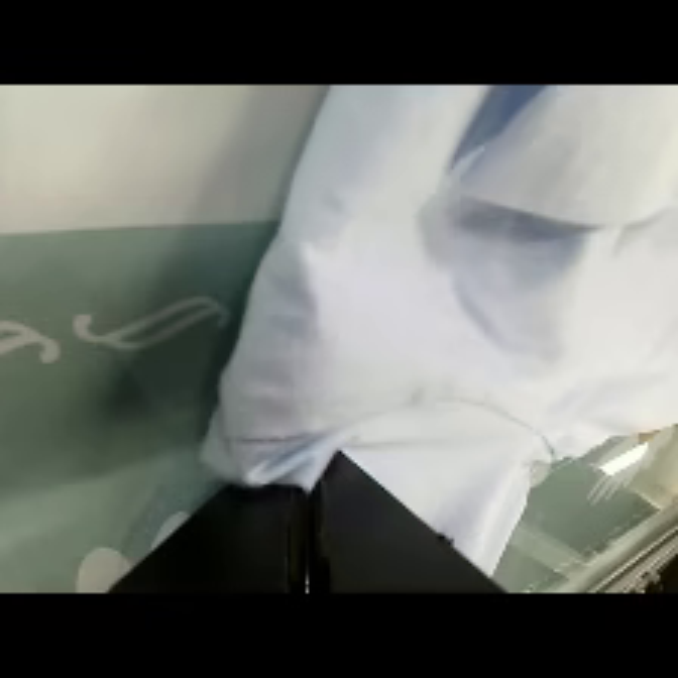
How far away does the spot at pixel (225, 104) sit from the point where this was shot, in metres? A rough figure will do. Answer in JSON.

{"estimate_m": 0.12}

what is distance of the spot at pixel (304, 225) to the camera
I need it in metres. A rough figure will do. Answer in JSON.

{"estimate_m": 0.14}

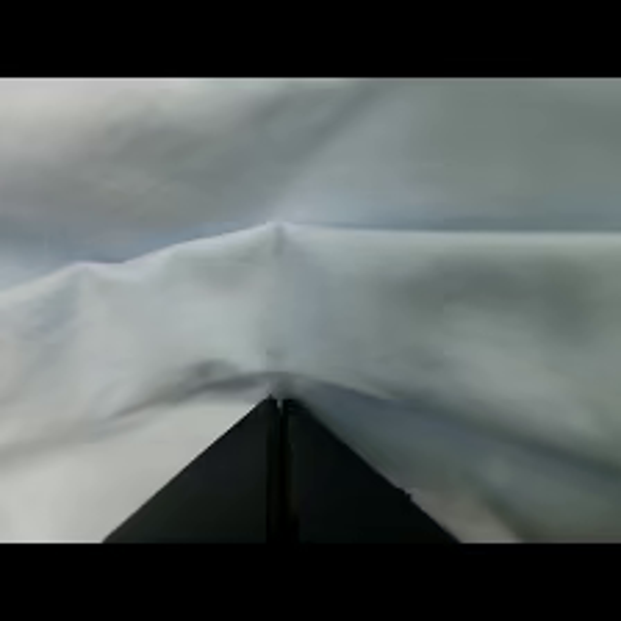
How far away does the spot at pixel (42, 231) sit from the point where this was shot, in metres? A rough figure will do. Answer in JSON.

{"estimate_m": 0.17}

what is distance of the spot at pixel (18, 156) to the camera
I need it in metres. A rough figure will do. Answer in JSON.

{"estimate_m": 0.16}

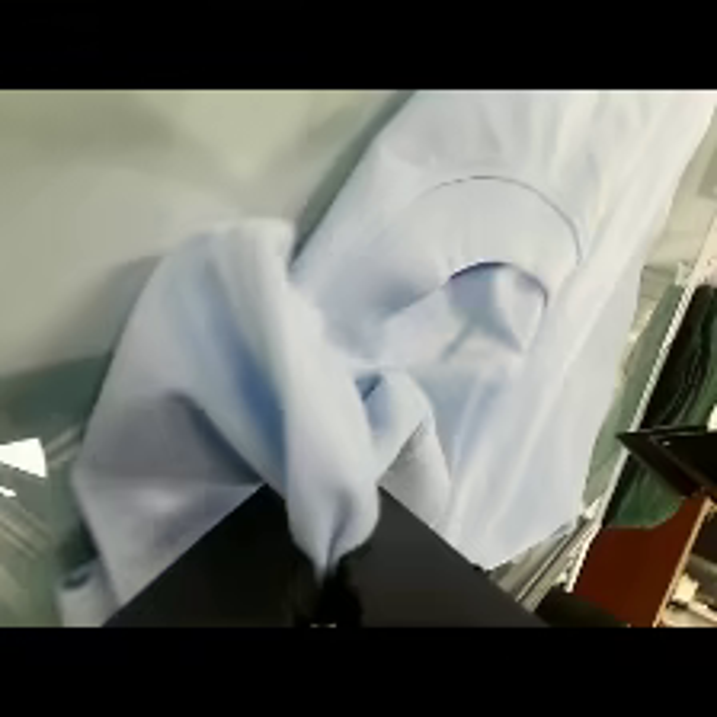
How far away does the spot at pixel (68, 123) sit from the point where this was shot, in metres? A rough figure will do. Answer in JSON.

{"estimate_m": 0.13}

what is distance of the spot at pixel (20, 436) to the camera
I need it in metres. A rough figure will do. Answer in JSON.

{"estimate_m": 0.15}

